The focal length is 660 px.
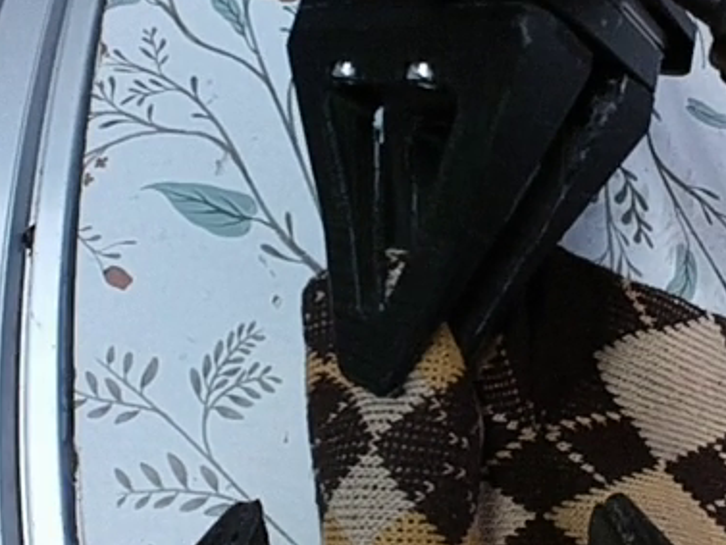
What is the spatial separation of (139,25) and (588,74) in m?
0.164

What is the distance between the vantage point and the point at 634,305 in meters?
0.142

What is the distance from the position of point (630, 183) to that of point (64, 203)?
17.1 centimetres

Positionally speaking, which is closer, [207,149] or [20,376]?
[20,376]

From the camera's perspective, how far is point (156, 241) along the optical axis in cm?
17.3

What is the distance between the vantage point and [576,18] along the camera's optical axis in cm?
10.0

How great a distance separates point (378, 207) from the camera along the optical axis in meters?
0.137

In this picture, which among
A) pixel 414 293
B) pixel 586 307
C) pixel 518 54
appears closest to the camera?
pixel 518 54

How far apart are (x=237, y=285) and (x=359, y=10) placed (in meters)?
0.079

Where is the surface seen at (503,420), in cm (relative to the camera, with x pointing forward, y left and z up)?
(14.5, -3.1, -3.4)

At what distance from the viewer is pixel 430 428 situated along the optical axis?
0.397 ft

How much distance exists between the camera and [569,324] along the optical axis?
148 millimetres

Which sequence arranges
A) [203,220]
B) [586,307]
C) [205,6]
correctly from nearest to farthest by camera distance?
[586,307] < [203,220] < [205,6]

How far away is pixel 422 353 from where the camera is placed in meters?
0.126

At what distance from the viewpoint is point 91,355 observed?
159mm

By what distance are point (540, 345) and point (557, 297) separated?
13 mm

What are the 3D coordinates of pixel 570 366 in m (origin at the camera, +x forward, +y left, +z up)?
(0.144, -0.047, -0.022)

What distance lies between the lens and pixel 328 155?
0.134 meters

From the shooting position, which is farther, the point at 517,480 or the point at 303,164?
the point at 303,164

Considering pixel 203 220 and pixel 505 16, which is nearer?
pixel 505 16

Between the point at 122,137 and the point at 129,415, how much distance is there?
84mm

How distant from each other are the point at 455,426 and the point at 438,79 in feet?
0.211

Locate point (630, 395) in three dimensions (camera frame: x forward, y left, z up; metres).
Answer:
(0.138, -0.060, -0.029)
